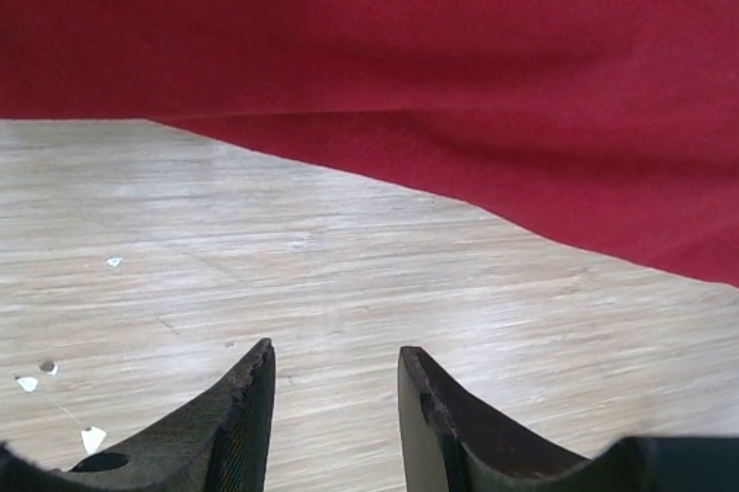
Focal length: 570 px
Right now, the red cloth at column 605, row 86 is 14.1 cm from the gripper tips.
